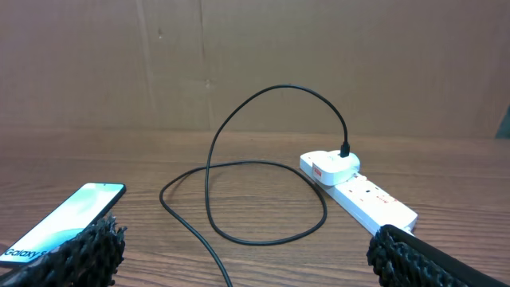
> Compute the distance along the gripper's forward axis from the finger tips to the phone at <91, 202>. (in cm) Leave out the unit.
24
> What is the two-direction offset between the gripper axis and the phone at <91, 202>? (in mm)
247 to the left / 173 down
